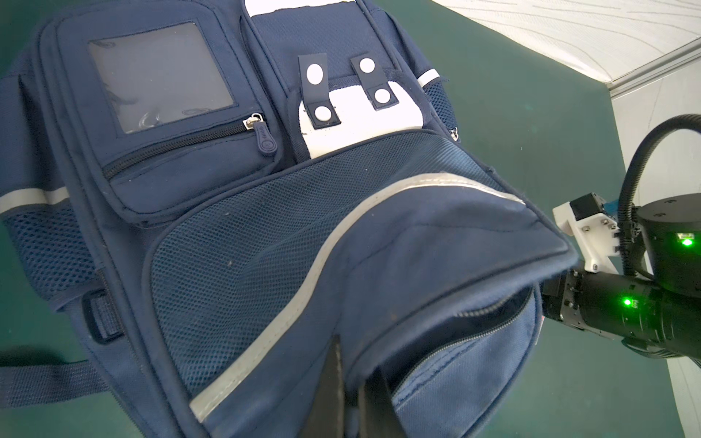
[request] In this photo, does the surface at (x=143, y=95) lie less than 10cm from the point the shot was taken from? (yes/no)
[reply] No
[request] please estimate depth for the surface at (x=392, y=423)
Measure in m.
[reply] 0.061m
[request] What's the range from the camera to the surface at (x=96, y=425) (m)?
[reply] 0.188m
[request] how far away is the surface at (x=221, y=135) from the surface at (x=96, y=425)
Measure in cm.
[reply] 23.0cm
